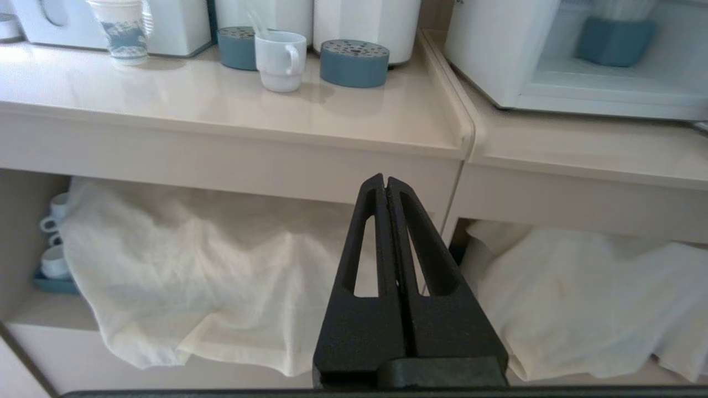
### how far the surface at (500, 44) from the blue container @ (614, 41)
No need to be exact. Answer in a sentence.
As the crow flies, the surface at (500, 44) to the blue container @ (614, 41) is 25 centimeters.

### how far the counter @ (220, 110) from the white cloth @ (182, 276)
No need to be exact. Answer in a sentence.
As the crow flies, the counter @ (220, 110) to the white cloth @ (182, 276) is 42 centimeters.

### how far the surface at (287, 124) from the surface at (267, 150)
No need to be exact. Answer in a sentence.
As the crow flies, the surface at (287, 124) to the surface at (267, 150) is 4 centimeters.

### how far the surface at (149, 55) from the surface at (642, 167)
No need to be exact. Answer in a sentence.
As the crow flies, the surface at (149, 55) to the surface at (642, 167) is 79 centimeters.

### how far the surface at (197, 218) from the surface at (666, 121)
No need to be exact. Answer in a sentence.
As the crow flies, the surface at (197, 218) to the surface at (666, 121) is 87 centimeters.

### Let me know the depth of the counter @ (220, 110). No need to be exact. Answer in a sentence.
Measured from the camera, the counter @ (220, 110) is 47 centimeters away.

